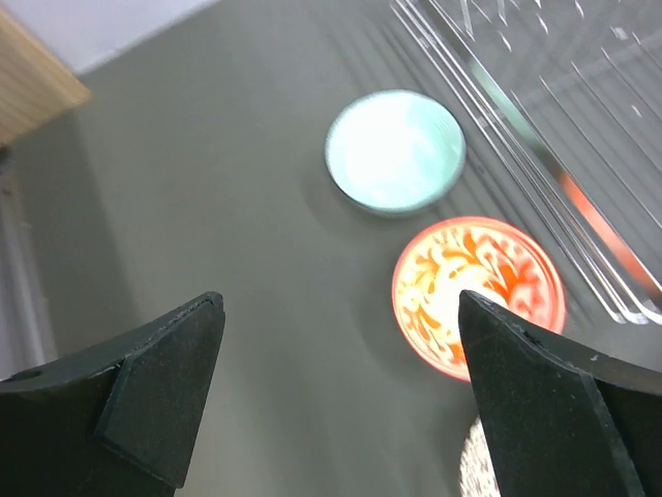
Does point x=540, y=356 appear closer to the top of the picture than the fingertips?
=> no
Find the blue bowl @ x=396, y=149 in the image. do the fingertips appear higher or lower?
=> lower
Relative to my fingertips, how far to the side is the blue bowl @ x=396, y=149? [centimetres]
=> 5.3 centimetres to the right
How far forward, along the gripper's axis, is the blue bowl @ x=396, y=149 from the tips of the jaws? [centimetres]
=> 23.1 centimetres
